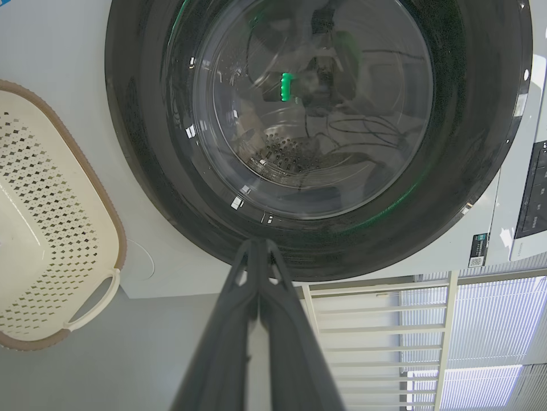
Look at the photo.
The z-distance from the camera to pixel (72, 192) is 392 millimeters.
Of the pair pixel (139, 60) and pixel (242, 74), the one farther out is pixel (242, 74).
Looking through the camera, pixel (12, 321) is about 325 millimeters away.
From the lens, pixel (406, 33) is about 286 millimeters away.
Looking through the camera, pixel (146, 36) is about 272 millimeters away.
